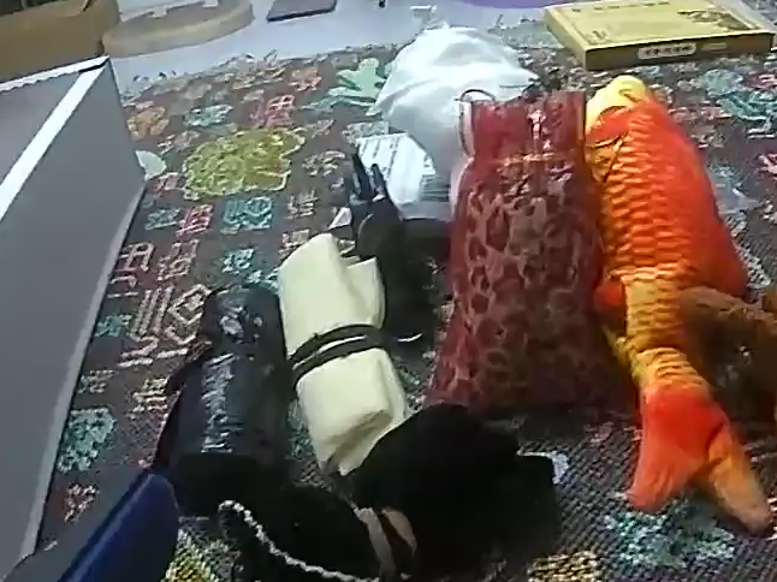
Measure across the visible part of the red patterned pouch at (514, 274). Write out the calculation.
Physical size: about 12.2 cm
Endpoints: (495, 103), (529, 408)
Apparent size = sqrt((529 - 495)^2 + (408 - 103)^2) = 307 px
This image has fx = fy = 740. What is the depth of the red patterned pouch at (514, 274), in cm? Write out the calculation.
Depth = focal length * physical size / apparent size = 740 * 12.2 / 307 = 29.4 cm
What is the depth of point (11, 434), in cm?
25.5
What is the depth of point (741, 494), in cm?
24.3
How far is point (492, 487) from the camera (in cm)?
24.0
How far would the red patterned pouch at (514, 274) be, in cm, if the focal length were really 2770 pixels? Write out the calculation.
Depth = focal length * physical size / apparent size = 2770 * 12.2 / 307 = 110.1 cm
